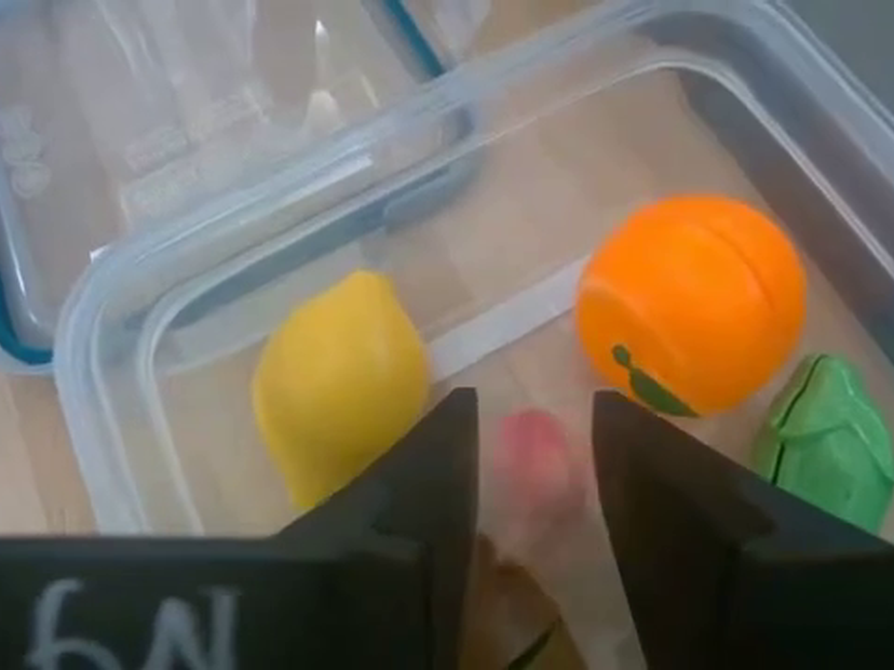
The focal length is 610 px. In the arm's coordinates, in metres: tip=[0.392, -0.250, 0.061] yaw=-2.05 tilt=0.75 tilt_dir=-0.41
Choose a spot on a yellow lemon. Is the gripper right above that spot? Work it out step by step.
Yellow lemon: pixel (339, 388)
Going straight down, the gripper lands at: (527, 487)
Gap right in the image ≈ -0.044 m
Gap up in the image ≈ 0.017 m
Image right, in the arm's axes = (cos(yaw), sin(yaw)) = (cos(-2.05), sin(-2.05)) = (-0.461, -0.887)
Image up, in the arm's axes = (-sin(yaw), cos(yaw)) = (0.887, -0.461)
Move = gap right × image right + gap up × image up = -0.044 × (-0.461, -0.887) + 0.017 × (0.887, -0.461) = (0.035, 0.031) m
Target = tip + move = (0.392, -0.250) + (0.035, 0.031) = (0.427, -0.219) m
Distance to move = √(0.035² + 0.031²) = 0.047 m
Lined up (within 0.02 m)? 0.047 ≥ 0.02, so no
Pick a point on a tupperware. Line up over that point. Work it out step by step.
Tupperware: pixel (120, 108)
Going straight down, the gripper lands at: (527, 487)
Gap right in the image ≈ -0.141 m
Gap up in the image ≈ 0.131 m
Image right, in the arm's axes = (cos(yaw), sin(yaw)) = (cos(-2.05), sin(-2.05)) = (-0.461, -0.887)
Image up, in the arm's axes = (-sin(yaw), cos(yaw)) = (0.887, -0.461)
Move = gap right × image right + gap up × image up = -0.141 × (-0.461, -0.887) + 0.131 × (0.887, -0.461) = (0.181, 0.065) m
Target = tip + move = (0.392, -0.250) + (0.181, 0.065) = (0.573, -0.185) m
Distance to move = √(0.181² + 0.065²) = 0.192 m
Lined up already (within 0.02 m)? 0.192 ≥ 0.02, so no
